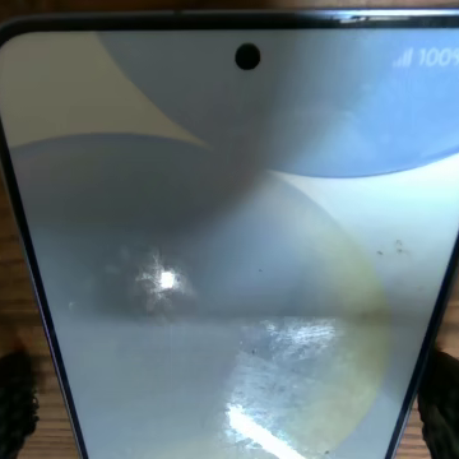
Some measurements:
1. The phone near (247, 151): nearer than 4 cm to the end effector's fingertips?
Nope.
